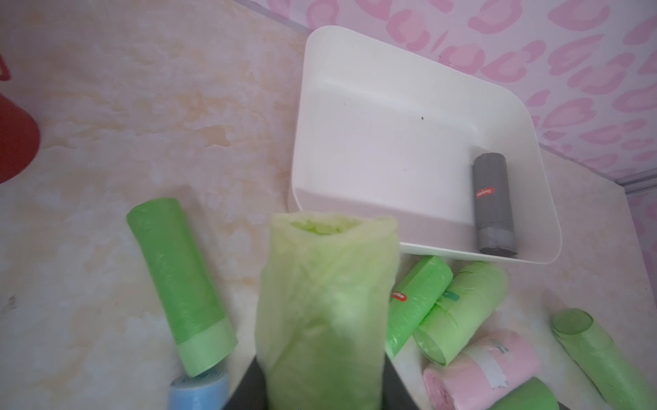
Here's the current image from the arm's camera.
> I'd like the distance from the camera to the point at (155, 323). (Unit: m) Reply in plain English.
The depth is 0.217 m.
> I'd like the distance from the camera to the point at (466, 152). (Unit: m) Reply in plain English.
The depth is 0.403 m.
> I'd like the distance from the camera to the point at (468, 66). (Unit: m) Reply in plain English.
The depth is 0.404 m.
